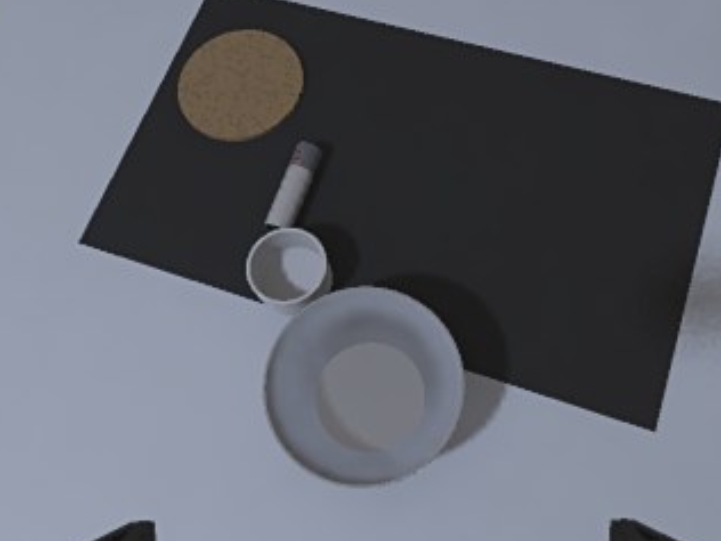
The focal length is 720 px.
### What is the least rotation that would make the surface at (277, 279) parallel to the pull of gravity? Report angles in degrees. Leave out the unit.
90

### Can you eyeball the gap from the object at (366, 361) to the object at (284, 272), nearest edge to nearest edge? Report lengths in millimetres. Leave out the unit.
13

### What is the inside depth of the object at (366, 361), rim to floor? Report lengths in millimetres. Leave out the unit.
42

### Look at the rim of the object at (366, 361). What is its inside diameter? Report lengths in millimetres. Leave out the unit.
113

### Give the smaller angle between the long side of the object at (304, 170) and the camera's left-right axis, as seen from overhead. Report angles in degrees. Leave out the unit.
70

